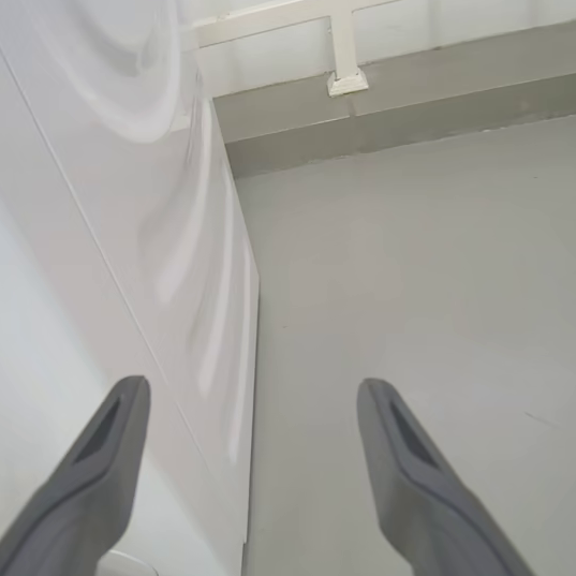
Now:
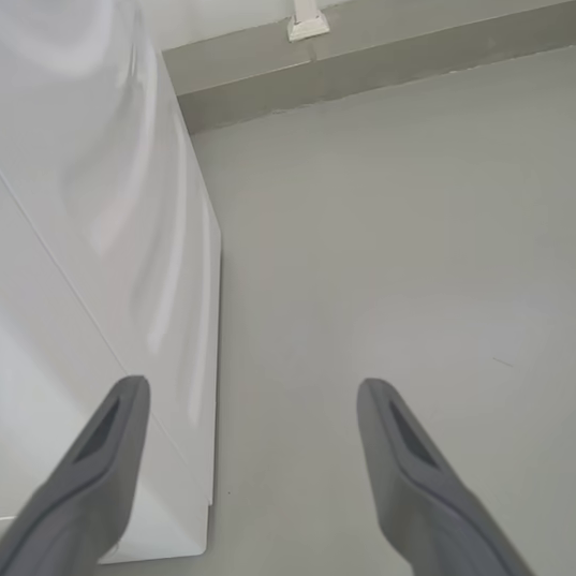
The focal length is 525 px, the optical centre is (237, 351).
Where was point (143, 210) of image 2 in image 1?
[197, 260]
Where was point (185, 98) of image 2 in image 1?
[231, 145]
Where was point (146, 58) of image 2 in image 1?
[203, 112]
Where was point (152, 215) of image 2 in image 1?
[205, 263]
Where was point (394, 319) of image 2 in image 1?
[427, 368]
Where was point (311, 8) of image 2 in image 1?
[351, 65]
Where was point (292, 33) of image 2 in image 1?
[332, 89]
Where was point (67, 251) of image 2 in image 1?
[140, 302]
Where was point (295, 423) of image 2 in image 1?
[328, 466]
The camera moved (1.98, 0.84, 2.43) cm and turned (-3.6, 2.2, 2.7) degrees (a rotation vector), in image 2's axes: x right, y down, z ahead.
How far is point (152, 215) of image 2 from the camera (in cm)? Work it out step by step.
Match in image 1: (205, 263)
Lens distortion: small
Without the rotation = (205, 263) rotated by (3.6, -2.2, -2.7) degrees = (179, 230)
Parallax in x = 179 - 152 = 27 px
Pixels from centre = 179 - 237 = -58 px
Depth = (focal length · move right - pixels from centre · move ahead) / parallax = (525 · 1.98 - (-58) · 2.43) / 27 = (1039.5 - (-140.94)) / 27 = 1180.44 / 27 = 43.7 cm
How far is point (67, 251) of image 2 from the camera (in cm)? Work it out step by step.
Match in image 1: (140, 302)
Lens distortion: small
Without the rotation = (140, 302) rotated by (3.6, -2.2, -2.7) degrees = (115, 273)
Parallax in x = 115 - 67 = 48 px
Pixels from centre = 115 - 237 = -122 px
Depth = (focal length · move right - pixels from centre · move ahead) / parallax = (525 · 1.98 - (-122) · 2.43) / 48 = (1039.5 - (-296.46)) / 48 = 1335.96 / 48 = 27.8 cm
